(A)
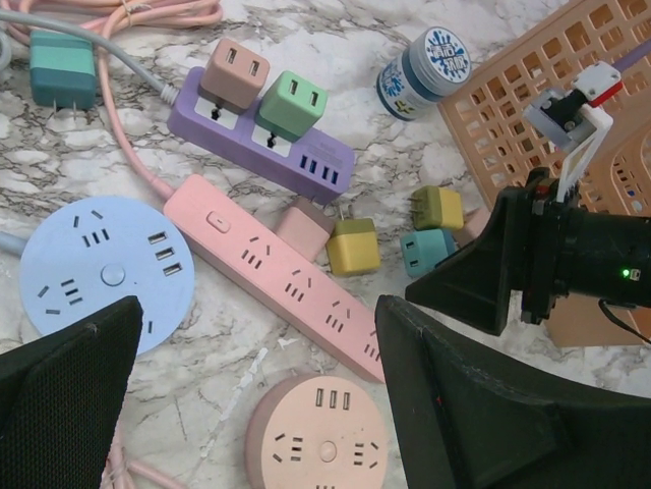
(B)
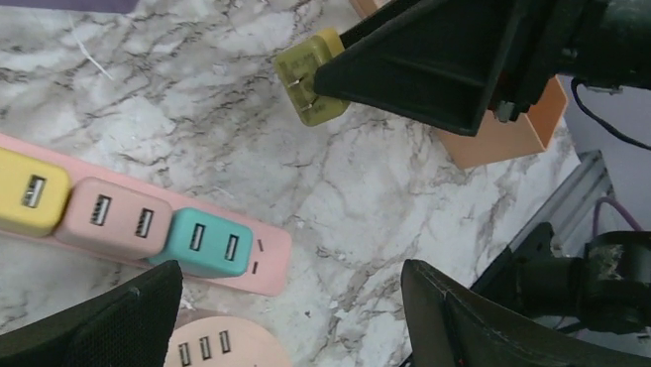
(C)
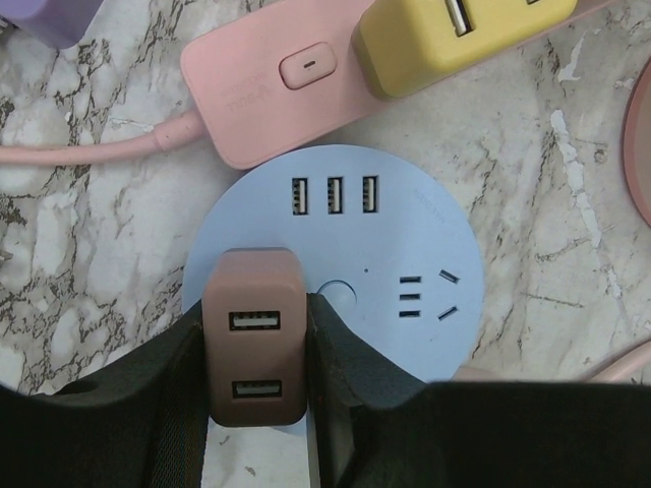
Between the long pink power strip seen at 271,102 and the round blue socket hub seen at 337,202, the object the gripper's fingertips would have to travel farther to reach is the long pink power strip.
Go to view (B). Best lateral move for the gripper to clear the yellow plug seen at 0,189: right.
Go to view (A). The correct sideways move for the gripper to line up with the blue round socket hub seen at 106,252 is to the left.
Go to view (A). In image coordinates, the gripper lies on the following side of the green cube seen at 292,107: left.
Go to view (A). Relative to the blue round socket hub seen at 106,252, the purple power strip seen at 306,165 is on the right in the image.
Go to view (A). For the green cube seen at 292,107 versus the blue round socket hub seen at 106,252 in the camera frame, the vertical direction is up.
